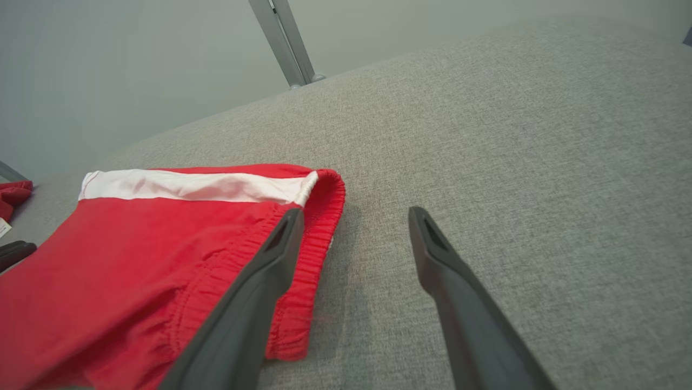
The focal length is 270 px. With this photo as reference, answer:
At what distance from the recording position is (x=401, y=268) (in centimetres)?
13.9

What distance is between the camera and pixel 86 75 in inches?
21.84

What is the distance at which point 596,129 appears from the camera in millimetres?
164

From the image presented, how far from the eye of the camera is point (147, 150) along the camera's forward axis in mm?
325

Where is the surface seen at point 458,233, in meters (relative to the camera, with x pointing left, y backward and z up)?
(-0.061, -0.143, -0.021)

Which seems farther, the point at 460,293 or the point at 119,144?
the point at 119,144

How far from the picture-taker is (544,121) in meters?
0.177

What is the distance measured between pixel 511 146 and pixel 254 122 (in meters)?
0.241

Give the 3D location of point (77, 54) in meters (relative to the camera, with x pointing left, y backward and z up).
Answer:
(0.560, -0.521, 0.291)

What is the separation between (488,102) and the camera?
20.4cm

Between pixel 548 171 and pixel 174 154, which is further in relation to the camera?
pixel 174 154

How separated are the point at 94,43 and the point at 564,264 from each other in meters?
0.802

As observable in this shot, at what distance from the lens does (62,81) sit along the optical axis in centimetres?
55.6

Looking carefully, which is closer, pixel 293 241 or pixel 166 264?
pixel 293 241

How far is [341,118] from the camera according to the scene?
241 mm

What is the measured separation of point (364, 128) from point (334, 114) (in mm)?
42

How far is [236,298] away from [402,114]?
19.3 cm
